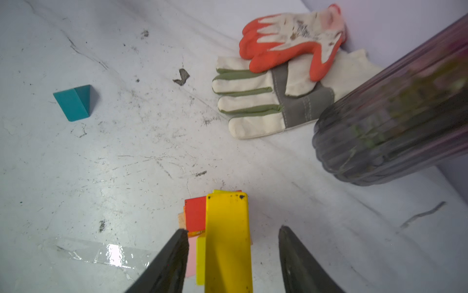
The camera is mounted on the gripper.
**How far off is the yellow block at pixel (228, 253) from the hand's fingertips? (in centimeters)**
1.5 cm

